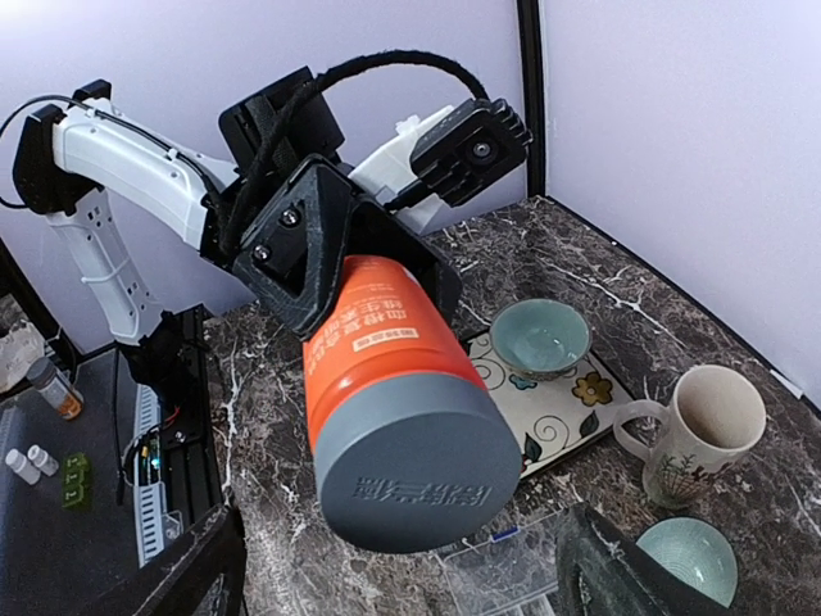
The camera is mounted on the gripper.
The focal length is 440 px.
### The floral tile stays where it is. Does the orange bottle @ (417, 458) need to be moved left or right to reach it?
Right

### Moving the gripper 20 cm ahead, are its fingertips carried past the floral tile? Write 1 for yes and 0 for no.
0

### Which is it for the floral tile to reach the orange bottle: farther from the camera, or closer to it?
Closer

